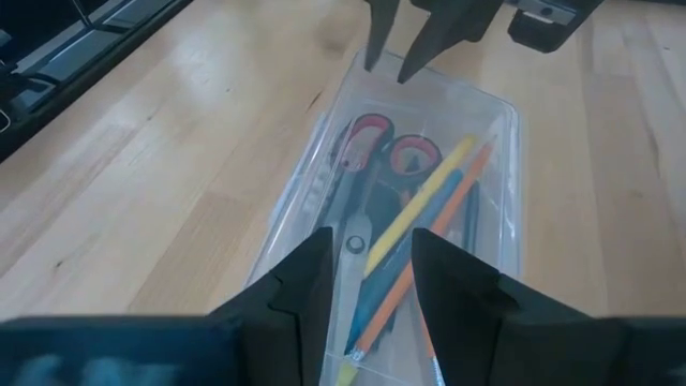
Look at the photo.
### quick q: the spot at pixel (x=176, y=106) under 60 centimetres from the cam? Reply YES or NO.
YES.

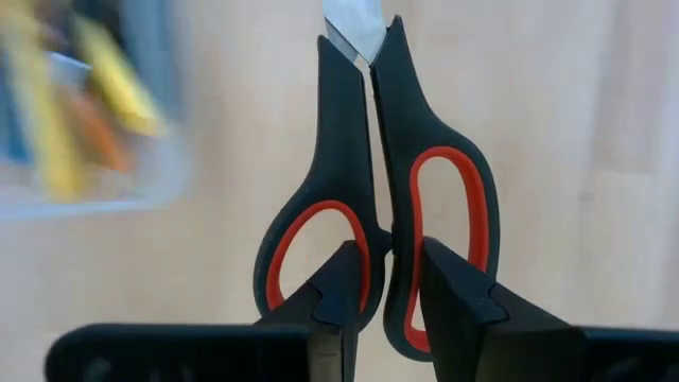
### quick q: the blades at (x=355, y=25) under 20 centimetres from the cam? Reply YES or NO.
YES.

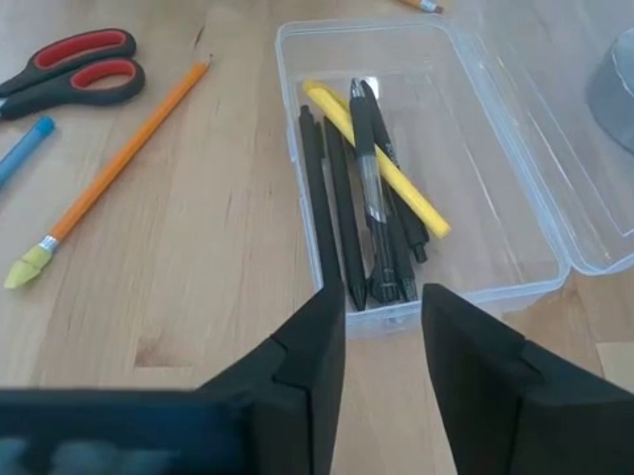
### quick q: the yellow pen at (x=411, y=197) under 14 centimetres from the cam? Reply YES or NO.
NO.

